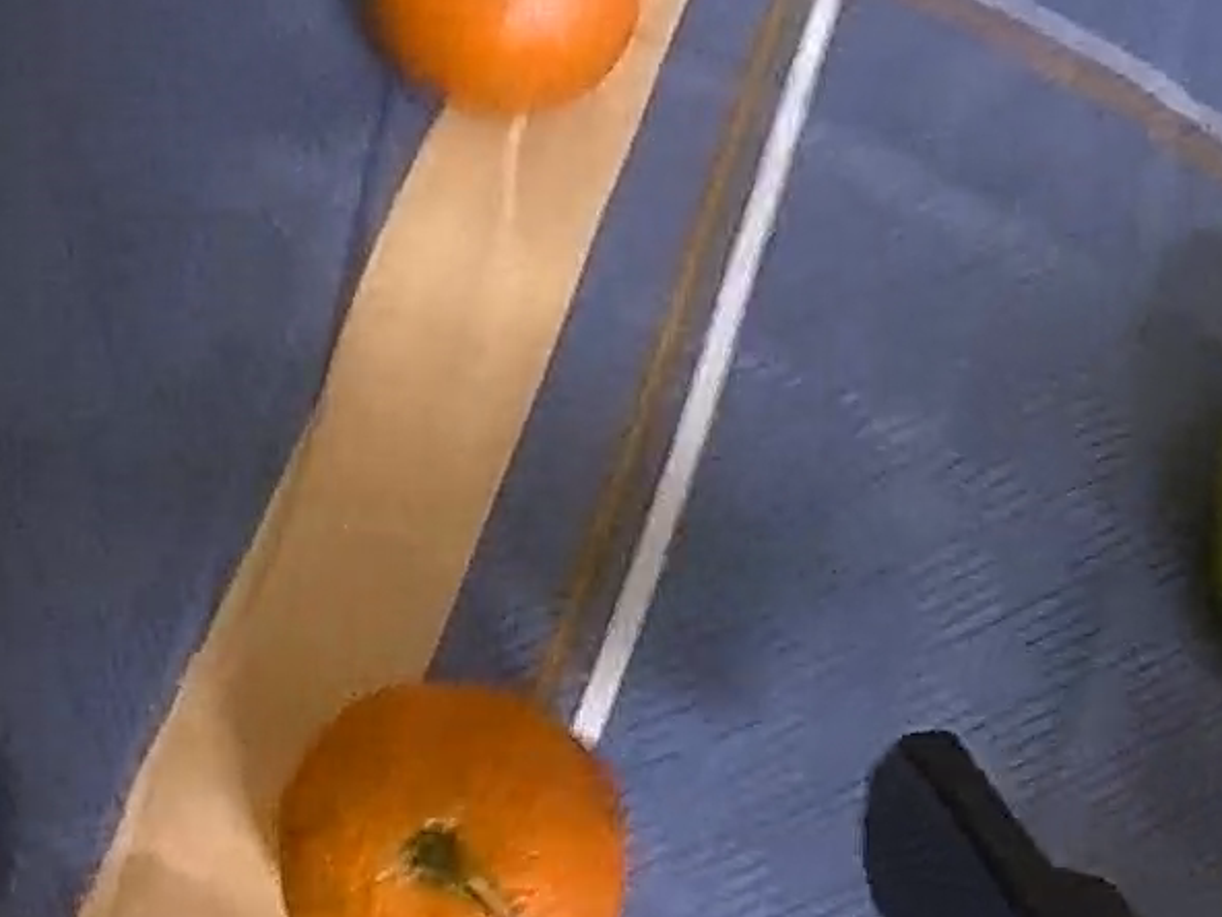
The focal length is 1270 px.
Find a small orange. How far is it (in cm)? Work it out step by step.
Position in the image: (446, 823)
Edges: (277, 851), (624, 851)
Size in pixels = 624 − 277 = 347 px
Actual size ≈ 3.4 cm
Depth = focal length × actual size ÷ size in pixels = 1270 × 3.4 ÷ 347 = 12.4 cm
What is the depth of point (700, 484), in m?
0.153
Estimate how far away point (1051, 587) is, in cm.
14.8
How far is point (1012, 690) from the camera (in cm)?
14.3
